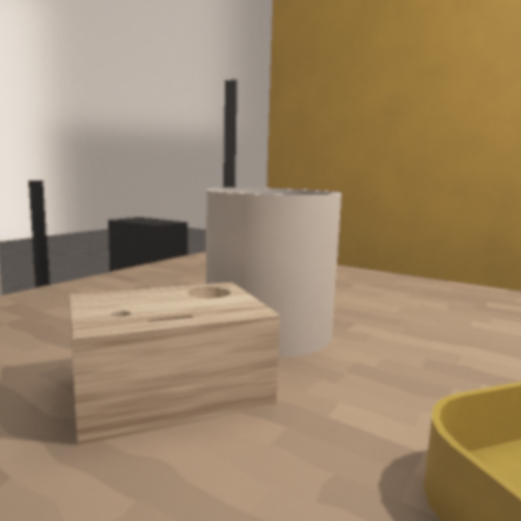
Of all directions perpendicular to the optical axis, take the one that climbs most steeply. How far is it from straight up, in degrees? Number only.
11

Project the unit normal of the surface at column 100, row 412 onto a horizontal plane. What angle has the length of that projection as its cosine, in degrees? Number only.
0

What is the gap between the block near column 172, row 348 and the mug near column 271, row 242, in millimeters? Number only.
4

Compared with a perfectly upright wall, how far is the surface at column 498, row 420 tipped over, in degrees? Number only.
0

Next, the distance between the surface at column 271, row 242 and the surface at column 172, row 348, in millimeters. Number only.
98

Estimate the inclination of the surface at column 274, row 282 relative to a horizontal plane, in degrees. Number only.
90

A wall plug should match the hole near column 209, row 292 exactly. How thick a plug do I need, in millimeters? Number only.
25

